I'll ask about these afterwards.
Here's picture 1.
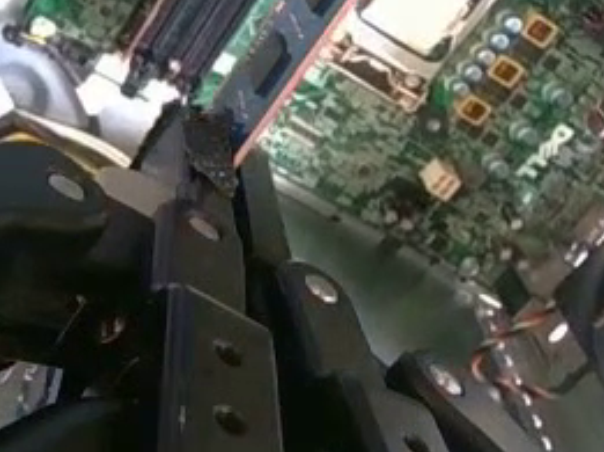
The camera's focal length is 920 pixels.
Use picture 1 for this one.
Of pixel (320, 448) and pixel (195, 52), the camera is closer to pixel (320, 448).
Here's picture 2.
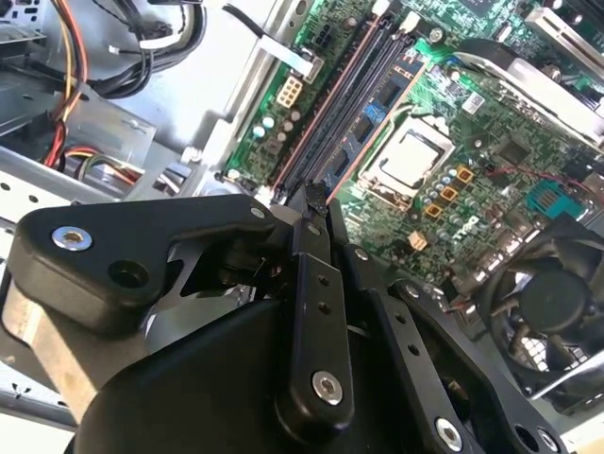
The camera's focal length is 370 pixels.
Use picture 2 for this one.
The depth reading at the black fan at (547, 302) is 23.9 cm.
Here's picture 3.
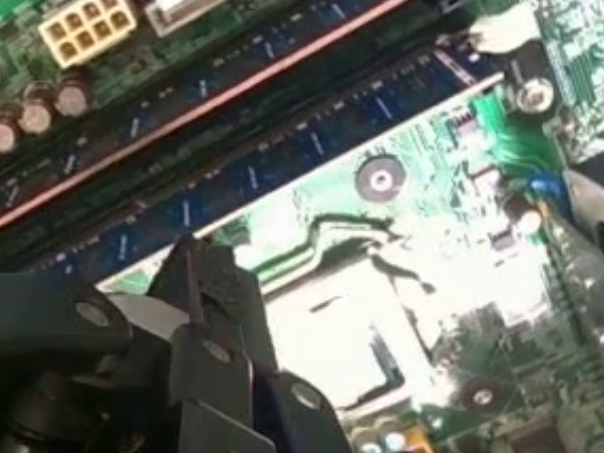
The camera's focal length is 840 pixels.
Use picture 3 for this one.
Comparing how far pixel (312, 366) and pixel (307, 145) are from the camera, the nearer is pixel (307, 145).
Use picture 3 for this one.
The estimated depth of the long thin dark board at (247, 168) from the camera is 18.4 cm.
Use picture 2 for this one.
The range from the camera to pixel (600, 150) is 21.0 cm.
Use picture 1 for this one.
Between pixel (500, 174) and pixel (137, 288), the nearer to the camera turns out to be pixel (137, 288).
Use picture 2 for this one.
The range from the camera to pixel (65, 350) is 6.3 cm.
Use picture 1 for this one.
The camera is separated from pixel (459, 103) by 36.1 cm.
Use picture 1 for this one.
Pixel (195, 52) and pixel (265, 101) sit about 18.4 cm from each other.
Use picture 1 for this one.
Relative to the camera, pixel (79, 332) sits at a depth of 11.1 cm.
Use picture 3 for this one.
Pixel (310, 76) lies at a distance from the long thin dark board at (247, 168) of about 2.5 cm.
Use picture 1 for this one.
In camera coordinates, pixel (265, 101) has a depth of 15.6 cm.
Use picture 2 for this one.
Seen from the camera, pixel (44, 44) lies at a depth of 25.5 cm.
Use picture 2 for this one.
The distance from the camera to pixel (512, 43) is 24.6 cm.
